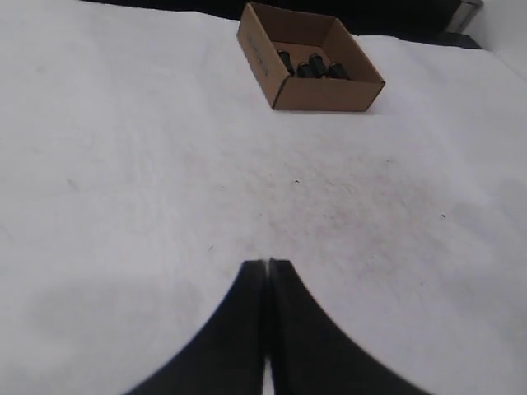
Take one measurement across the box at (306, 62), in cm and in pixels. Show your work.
Real size: about 18.4 cm
Edges: (244, 52), (381, 76)
Apparent size = sqrt((381 - 244)^2 + (76 - 52)^2) = 139 px
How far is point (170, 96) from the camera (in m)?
0.450
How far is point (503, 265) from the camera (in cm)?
44.9
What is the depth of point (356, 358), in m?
0.070
